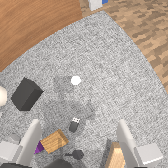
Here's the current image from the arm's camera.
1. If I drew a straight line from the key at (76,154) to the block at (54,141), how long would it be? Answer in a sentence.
It's about 6.1 centimetres.
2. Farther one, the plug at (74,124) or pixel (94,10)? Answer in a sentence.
Pixel (94,10) is further away.
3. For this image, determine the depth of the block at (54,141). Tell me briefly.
About 20.6 centimetres.
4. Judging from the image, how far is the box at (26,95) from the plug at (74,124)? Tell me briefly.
Somewhere around 12.6 centimetres.
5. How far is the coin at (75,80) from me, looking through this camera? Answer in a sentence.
It's roughly 25.0 centimetres from the lens.
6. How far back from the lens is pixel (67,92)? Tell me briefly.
24.8 centimetres or so.
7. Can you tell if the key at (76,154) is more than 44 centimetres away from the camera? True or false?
False
